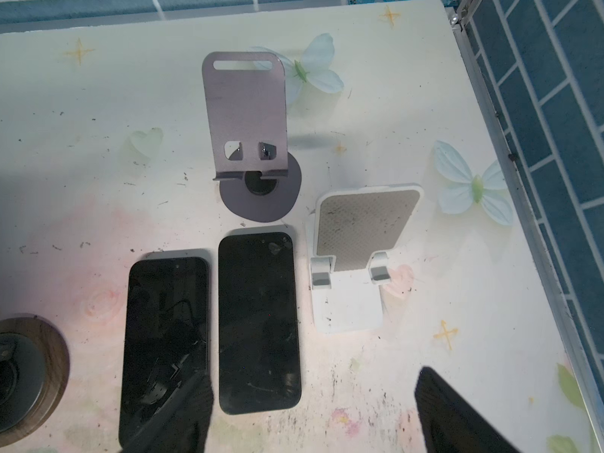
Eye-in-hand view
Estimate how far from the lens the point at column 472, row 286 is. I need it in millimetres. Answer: 262 mm
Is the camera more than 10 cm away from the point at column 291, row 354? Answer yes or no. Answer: yes
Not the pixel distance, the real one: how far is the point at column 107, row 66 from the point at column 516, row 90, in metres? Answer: 0.520 m
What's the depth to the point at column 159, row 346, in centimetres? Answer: 22.8 cm
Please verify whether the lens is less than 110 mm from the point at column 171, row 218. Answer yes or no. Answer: no
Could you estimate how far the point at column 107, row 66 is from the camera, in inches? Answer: 12.1 in
